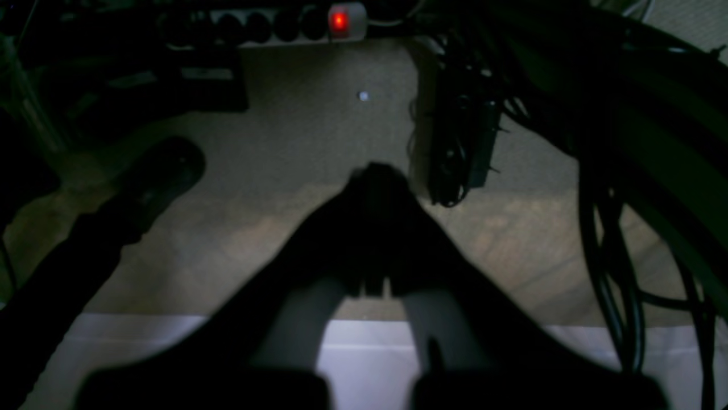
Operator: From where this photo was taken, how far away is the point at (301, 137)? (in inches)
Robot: 17.3 inches.
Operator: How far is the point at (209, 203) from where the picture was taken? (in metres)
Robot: 0.523 metres.
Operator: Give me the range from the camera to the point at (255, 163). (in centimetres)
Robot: 46.9 centimetres.
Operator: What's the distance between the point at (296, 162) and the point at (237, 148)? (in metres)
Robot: 0.087 metres.
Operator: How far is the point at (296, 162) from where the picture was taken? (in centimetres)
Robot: 46.7 centimetres.
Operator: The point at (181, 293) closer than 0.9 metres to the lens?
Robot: Yes.
